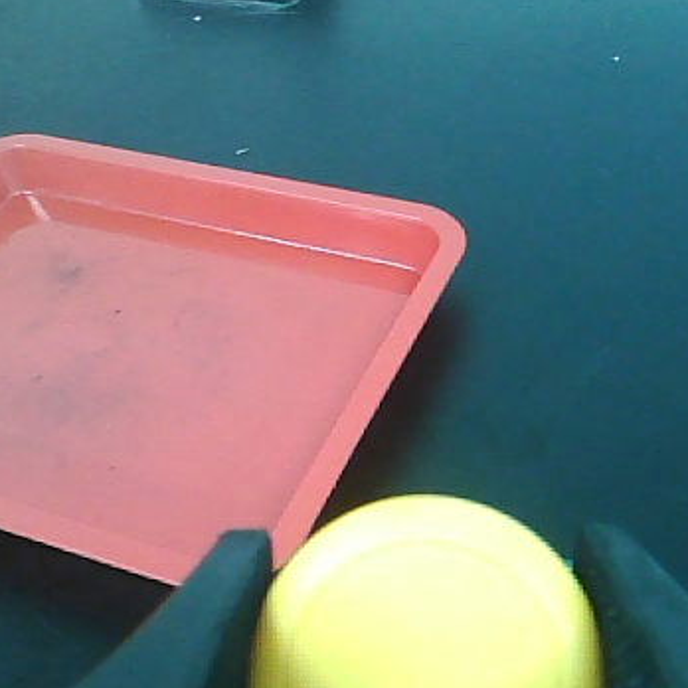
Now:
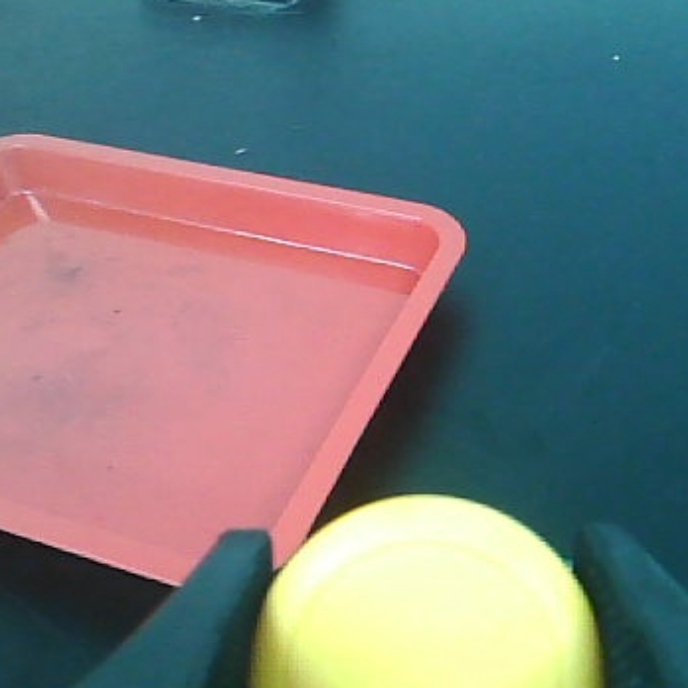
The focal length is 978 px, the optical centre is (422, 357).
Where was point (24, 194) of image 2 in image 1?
[25, 194]
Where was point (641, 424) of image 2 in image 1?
[641, 424]
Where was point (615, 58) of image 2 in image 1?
[616, 58]
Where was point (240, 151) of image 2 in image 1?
[240, 151]
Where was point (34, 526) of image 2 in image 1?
[35, 526]
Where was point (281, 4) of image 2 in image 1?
[281, 5]
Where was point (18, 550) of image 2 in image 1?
[19, 550]
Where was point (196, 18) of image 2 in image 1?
[196, 19]
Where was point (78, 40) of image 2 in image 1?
[78, 40]
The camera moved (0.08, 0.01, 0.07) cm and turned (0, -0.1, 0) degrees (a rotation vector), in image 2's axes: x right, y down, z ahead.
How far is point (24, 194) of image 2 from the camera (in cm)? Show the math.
Match in image 1: (25, 194)
Lens distortion: small
Corrected for the turn = (25, 194) rotated by (0, 0.1, 0) degrees = (27, 194)
Shift in x = 27 − 24 = 3 px, too small to triangulate
Depth ≈ 62.7 cm
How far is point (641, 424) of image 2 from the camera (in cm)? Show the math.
Match in image 1: (641, 424)
Lens distortion: small
Corrected for the turn = (641, 424) rotated by (0, 0.1, 0) degrees = (643, 424)
Shift in x = 643 − 641 = 2 px, too small to triangulate
Depth ≈ 46.4 cm
